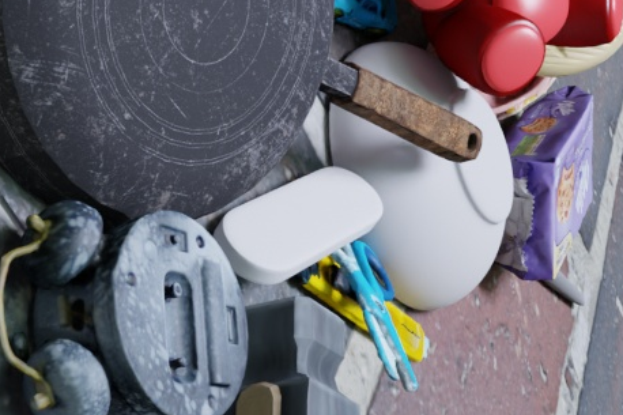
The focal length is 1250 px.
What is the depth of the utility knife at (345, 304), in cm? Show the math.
Opposite edges: (307, 269), (428, 353)
True size across the view ≈ 8.5 cm
Size in pixels = √((428 − 307)² + (353 − 269)²) = 147 px
Distance from the camera = focal length × true size ÷ size in pixels = 1250 × 8.5 ÷ 147 = 72.3 cm
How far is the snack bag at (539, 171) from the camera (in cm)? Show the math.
Opposite edges: (555, 88), (541, 281)
True size across the view ≈ 14.7 cm
Size in pixels = √((555 − 541)² + (281 − 88)²) = 194 px
Distance from the camera = focal length × true size ÷ size in pixels = 1250 × 14.7 ÷ 194 = 94.7 cm
